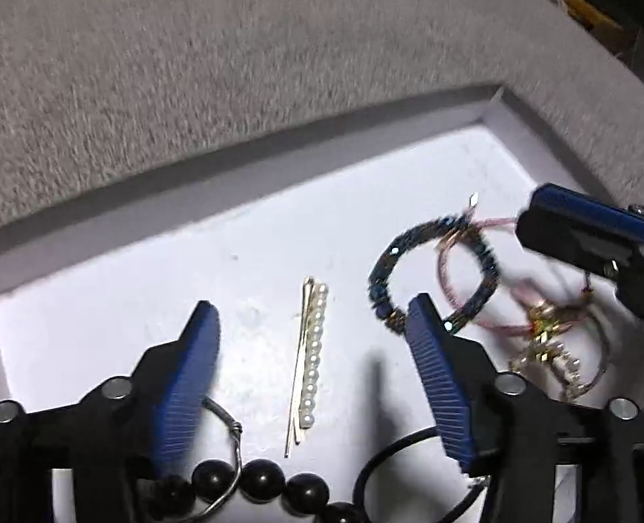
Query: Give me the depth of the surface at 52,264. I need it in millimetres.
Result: 130mm.
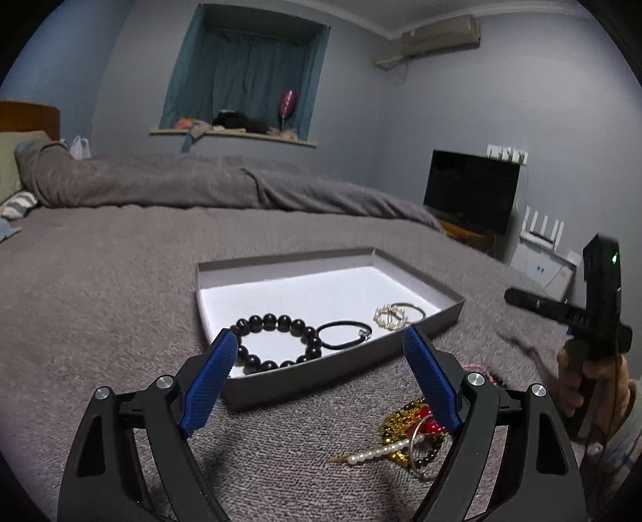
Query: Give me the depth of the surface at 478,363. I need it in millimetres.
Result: 214mm.
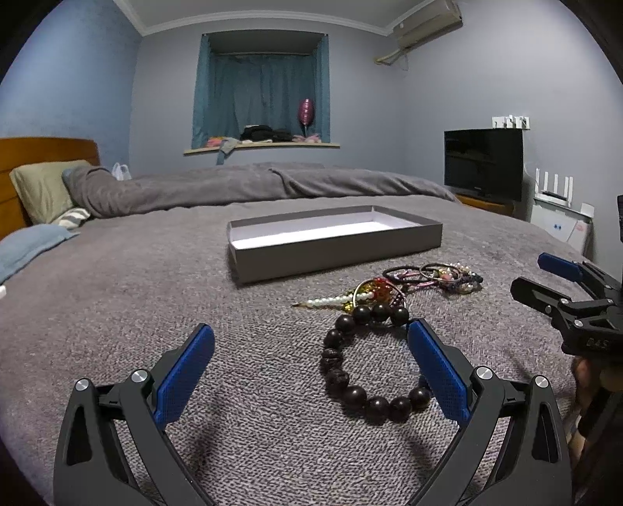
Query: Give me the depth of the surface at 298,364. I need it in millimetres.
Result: 139mm.
